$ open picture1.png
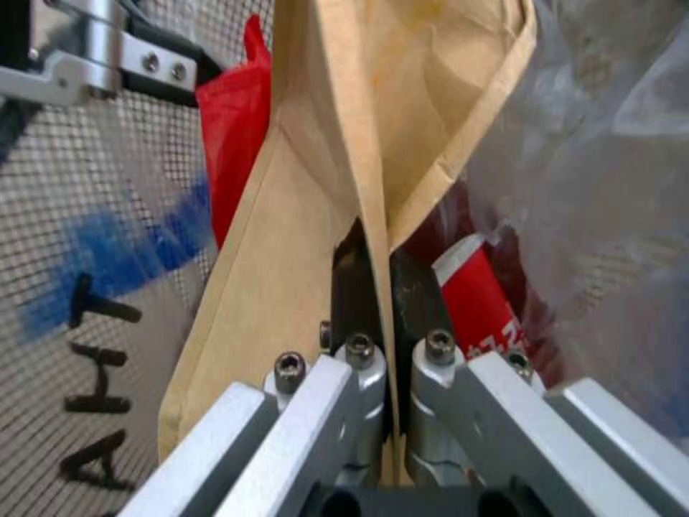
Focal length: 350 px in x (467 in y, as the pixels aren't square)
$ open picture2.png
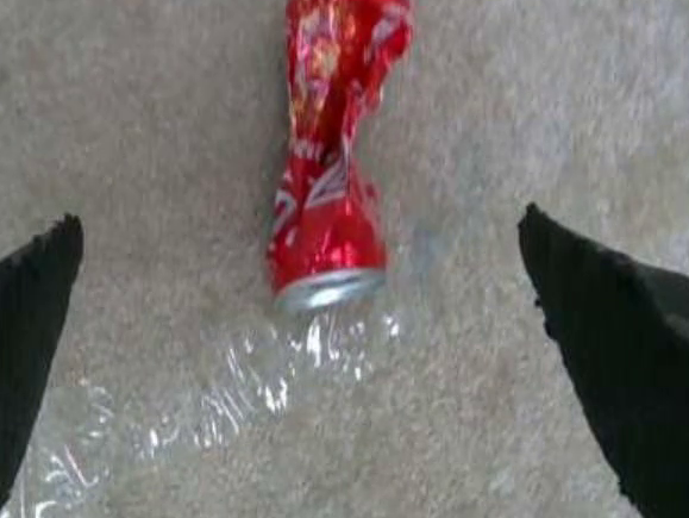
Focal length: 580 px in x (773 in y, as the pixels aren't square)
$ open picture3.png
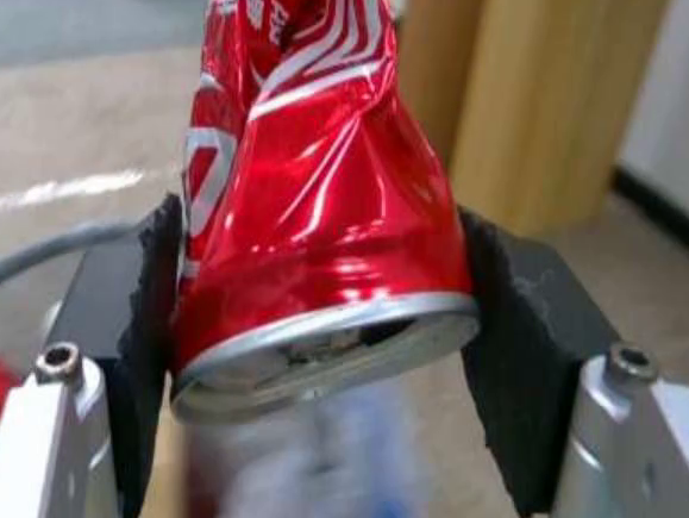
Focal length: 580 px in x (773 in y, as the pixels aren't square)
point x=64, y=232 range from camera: 96.4 centimetres
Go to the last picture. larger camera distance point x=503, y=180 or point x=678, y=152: Point x=678, y=152
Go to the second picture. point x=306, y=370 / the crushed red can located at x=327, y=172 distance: 7.9 centimetres
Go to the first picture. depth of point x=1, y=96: 11.9 centimetres
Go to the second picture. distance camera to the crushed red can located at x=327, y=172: 26.8 centimetres
